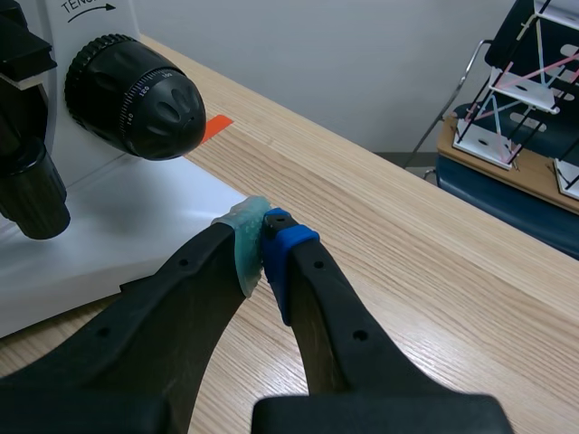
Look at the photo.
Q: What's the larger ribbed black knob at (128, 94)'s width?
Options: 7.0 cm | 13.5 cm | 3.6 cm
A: 7.0 cm
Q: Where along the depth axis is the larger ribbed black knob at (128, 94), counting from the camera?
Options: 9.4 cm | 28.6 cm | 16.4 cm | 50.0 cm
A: 16.4 cm
